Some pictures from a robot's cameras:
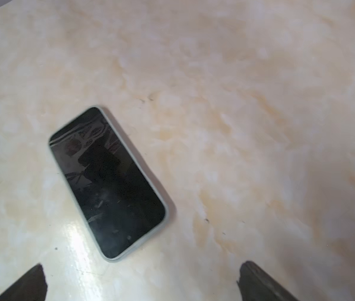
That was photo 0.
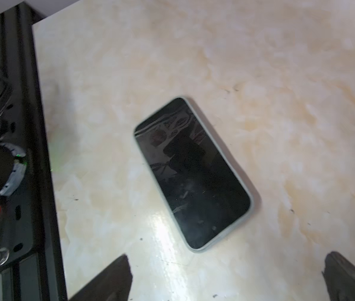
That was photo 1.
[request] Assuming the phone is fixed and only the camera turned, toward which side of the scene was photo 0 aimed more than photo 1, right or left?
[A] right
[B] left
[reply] A
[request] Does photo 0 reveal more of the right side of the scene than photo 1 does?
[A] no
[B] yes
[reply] B
